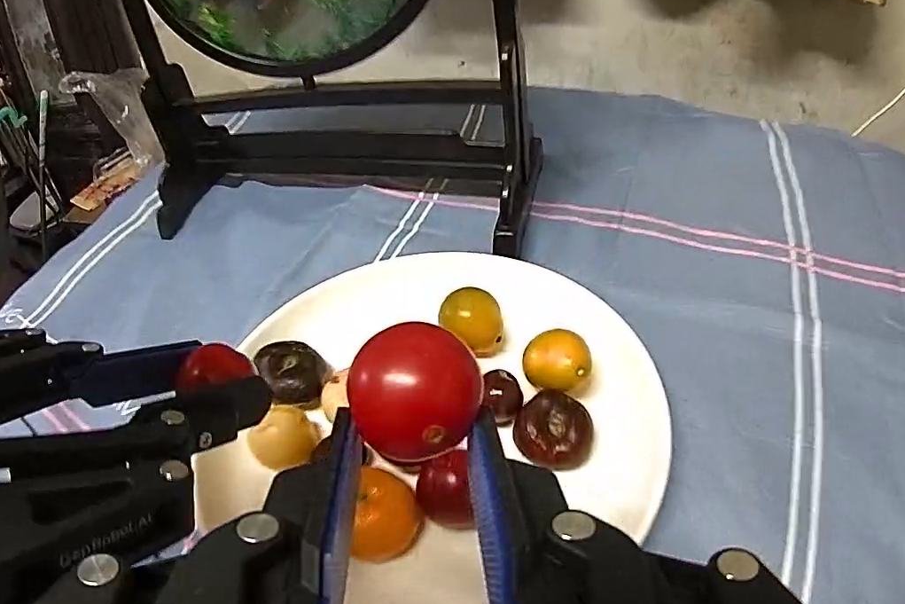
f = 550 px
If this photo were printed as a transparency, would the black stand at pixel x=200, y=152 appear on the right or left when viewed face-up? Left
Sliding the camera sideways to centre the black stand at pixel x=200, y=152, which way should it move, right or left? Left
